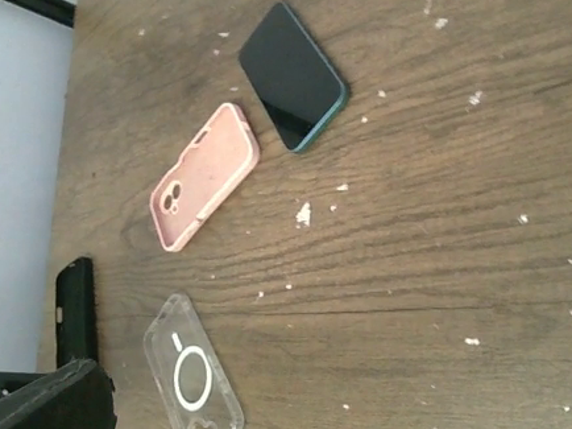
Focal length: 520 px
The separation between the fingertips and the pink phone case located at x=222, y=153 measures 16 inches.
